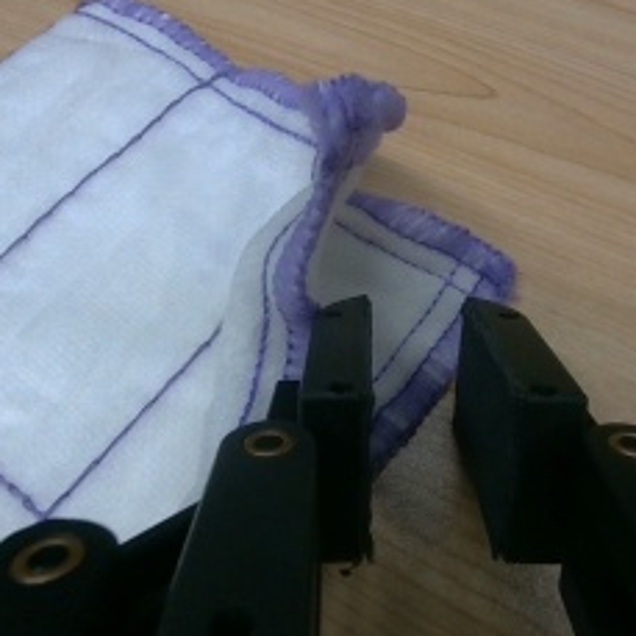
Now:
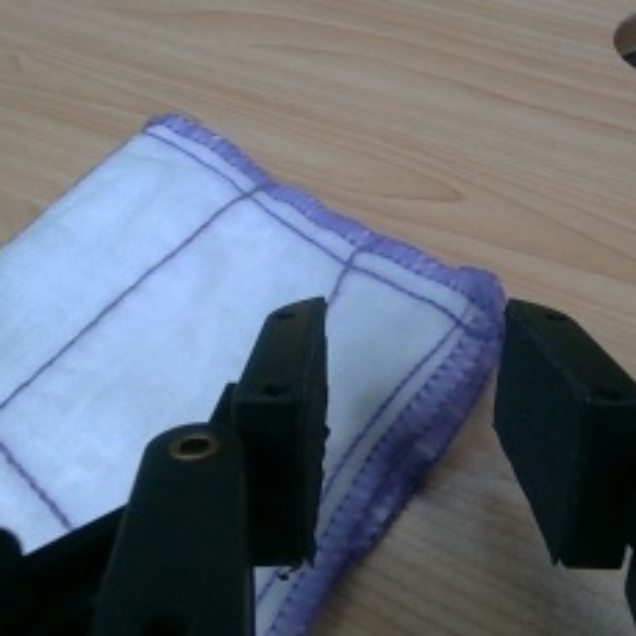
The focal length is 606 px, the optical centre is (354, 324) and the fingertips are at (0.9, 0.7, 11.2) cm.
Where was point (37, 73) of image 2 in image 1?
out of view
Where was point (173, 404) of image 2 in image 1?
[127, 328]
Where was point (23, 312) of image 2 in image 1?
out of view
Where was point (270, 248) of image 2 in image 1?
[238, 144]
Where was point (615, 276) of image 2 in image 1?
out of view
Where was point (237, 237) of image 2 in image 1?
[196, 132]
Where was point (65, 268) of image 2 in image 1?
out of view
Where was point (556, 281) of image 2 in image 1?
[606, 195]
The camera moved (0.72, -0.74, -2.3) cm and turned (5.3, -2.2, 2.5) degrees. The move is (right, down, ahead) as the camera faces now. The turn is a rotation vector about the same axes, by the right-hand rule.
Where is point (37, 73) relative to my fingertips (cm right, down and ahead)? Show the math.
Match in image 1: out of view, so can't triangulate
Estimated depth ≈ 24.2 cm
Right of the camera ≈ -12.8 cm
Down from the camera ≈ -10.1 cm
Offset = (right, down, depth) − fingertips = (-12.8, -10.1, 24.2) − (0.9, 0.7, 11.2) = (-13.7, -10.8, 13.0) cm
Between the fingers? no
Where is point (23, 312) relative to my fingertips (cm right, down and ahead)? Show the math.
Match in image 1: out of view, so can't triangulate
Estimated depth ≈ 16.9 cm
Right of the camera = (x − centre x) × depth / focal length = (23 − 354) × 16.9 / 606 = -9.2 cm
Down from the camera = (y − centre y) × depth / focal length = (312 − 324) × 16.9 / 606 = -0.3 cm
Offset = (right, down, depth) − fingertips = (-9.2, -0.3, 16.9) − (0.9, 0.7, 11.2) = (-10.1, -1.0, 5.7) cm
Between the fingers? no
